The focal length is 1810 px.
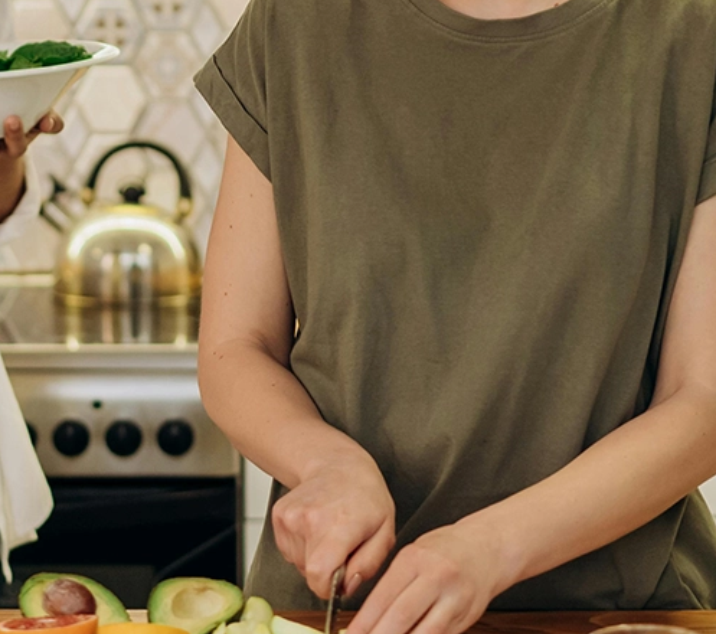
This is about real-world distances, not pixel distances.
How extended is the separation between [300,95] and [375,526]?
1.29ft

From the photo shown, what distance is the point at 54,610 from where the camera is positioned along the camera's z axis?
4.34 feet

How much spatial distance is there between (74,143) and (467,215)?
1.78m

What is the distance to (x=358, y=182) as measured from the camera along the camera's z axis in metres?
1.49

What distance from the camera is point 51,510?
2295 millimetres

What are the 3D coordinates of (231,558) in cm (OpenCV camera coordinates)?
(-18, 34, 255)

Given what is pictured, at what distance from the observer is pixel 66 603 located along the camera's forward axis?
133 centimetres

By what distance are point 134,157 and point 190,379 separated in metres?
0.74

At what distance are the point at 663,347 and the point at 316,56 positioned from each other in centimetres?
38

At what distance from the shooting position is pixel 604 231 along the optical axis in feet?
4.76

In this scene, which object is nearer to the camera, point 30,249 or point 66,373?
point 66,373

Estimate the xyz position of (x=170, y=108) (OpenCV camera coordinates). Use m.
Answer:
(-0.33, -0.36, 3.14)

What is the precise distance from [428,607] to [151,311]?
1569mm

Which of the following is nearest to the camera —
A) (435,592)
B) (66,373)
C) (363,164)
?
(435,592)

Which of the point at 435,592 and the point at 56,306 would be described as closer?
the point at 435,592

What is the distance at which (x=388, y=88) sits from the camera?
4.97 ft

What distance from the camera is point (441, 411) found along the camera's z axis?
146 cm

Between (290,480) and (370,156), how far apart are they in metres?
0.28

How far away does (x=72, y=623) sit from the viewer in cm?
129

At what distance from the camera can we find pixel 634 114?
146 cm

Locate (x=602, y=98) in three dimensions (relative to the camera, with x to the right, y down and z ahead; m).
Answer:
(0.20, -0.18, 1.47)

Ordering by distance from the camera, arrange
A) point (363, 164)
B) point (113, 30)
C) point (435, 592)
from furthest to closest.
point (113, 30) → point (363, 164) → point (435, 592)

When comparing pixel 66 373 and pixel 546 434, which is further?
pixel 66 373
